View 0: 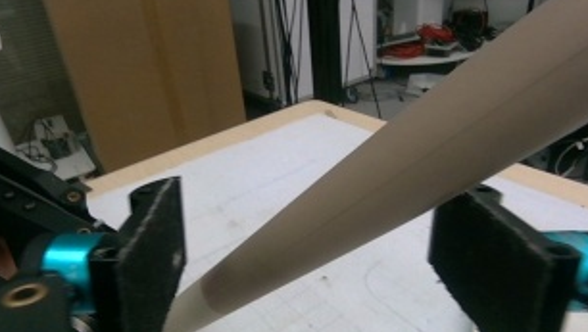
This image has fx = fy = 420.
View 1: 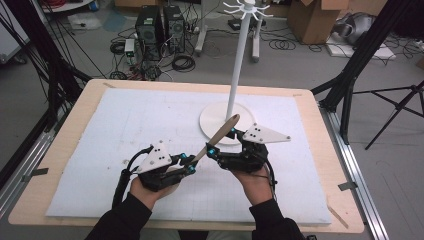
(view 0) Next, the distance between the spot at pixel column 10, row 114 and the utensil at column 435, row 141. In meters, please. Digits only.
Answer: 2.54
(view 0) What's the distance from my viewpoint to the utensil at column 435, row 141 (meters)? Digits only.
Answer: 0.07
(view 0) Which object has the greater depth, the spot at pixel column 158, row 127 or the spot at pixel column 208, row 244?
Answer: spot at pixel column 158, row 127
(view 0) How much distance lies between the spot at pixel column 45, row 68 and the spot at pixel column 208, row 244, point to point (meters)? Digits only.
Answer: 2.18
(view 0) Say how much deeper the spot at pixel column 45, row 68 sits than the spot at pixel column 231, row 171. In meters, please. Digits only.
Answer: 1.57
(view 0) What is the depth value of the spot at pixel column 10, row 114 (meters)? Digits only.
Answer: 2.09
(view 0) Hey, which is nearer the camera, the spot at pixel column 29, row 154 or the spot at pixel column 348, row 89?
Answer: spot at pixel column 29, row 154
